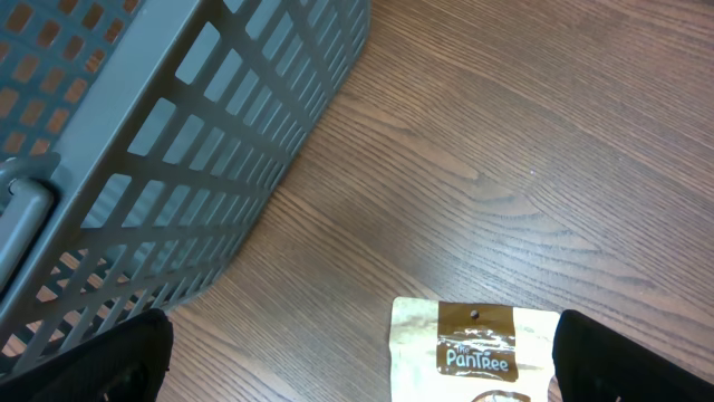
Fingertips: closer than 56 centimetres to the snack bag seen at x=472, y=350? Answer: yes
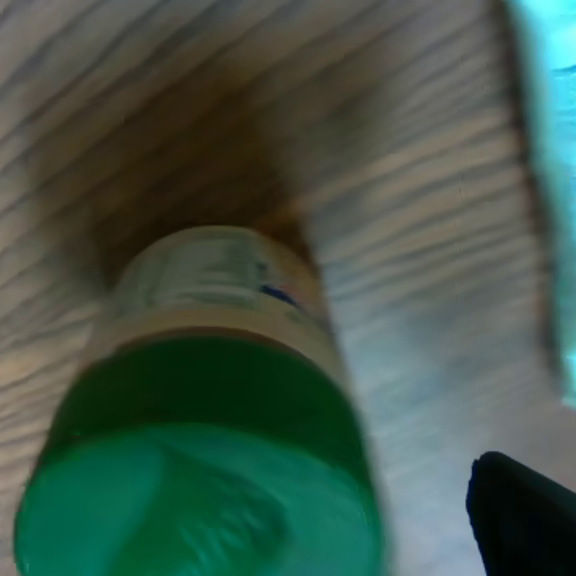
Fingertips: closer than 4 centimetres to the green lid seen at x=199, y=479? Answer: yes
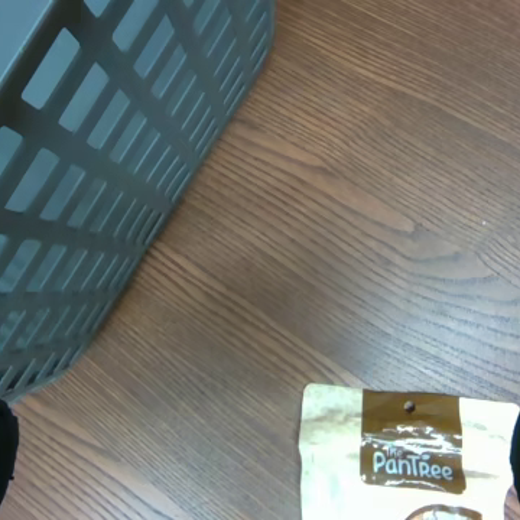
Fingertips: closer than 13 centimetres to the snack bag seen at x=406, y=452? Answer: no
